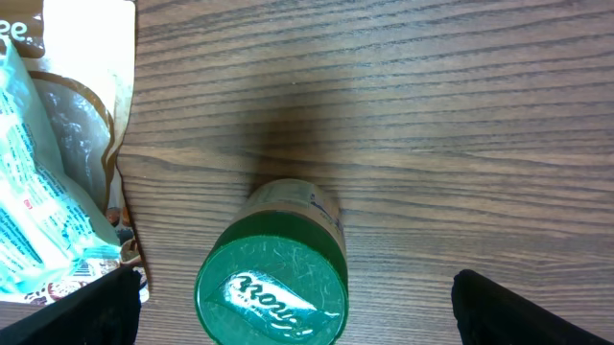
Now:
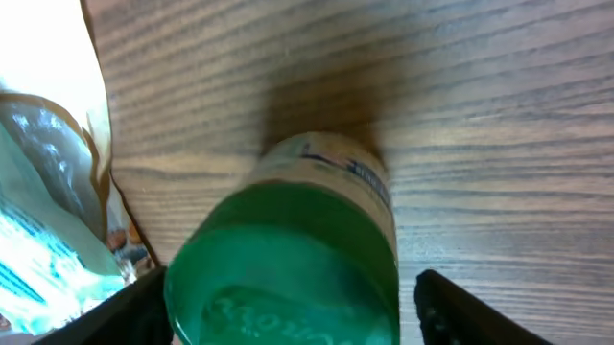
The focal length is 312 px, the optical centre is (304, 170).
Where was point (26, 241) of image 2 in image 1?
[49, 200]
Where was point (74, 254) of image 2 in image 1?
[87, 218]
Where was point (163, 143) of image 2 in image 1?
[175, 137]
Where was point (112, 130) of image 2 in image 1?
[129, 121]
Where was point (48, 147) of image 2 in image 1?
[74, 124]
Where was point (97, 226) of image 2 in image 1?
[101, 201]
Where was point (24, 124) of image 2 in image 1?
[56, 101]
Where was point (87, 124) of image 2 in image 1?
[113, 110]
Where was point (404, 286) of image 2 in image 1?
[355, 276]
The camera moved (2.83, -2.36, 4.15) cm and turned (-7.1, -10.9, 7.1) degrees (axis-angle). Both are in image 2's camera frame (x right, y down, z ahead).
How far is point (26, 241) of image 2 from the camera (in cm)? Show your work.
In image 1: (49, 200)
Lens distortion: small
Corrected for the turn = (49, 200) rotated by (7.1, 10.9, -7.1) degrees = (140, 184)
Disparity in x = 140 - 26 = 114 px
Pixels from centre = 140 - 304 = -164 px
Depth = (focal length * move right - pixels from centre * move ahead) / disparity = (312 * 2.83 - (-164) * 4.15) / 114 = (882.96 - (-680.6)) / 114 = 1563.56 / 114 = 13.7 cm
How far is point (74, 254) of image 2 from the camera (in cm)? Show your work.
In image 1: (87, 218)
Lens distortion: small
Corrected for the turn = (87, 218) rotated by (7.1, 10.9, -7.1) degrees = (172, 196)
Disparity in x = 172 - 74 = 98 px
Pixels from centre = 172 - 304 = -132 px
Depth = (focal length * move right - pixels from centre * move ahead) / disparity = (312 * 2.83 - (-132) * 4.15) / 98 = (882.96 - (-547.8)) / 98 = 1430.76 / 98 = 14.6 cm
